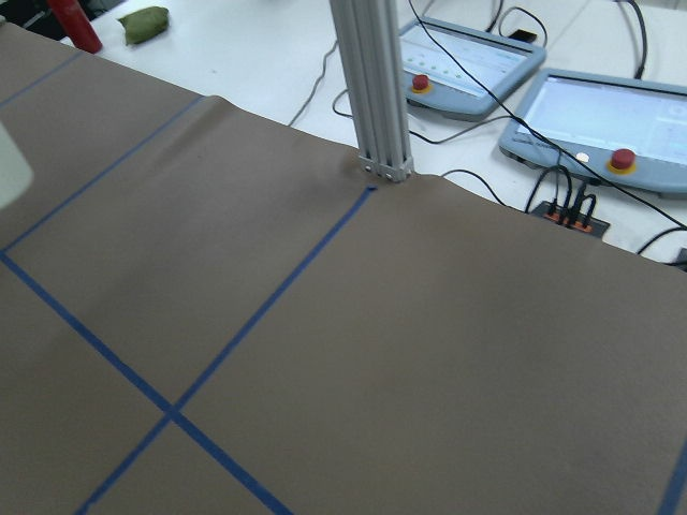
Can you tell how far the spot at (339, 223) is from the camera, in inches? approximately 24.2in
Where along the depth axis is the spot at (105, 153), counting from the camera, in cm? approximately 80.0cm
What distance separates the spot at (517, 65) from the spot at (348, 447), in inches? approximately 28.6in
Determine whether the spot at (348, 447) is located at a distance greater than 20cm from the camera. yes
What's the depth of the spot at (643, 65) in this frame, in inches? approximately 32.8in
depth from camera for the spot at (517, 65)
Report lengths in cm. approximately 86.9cm
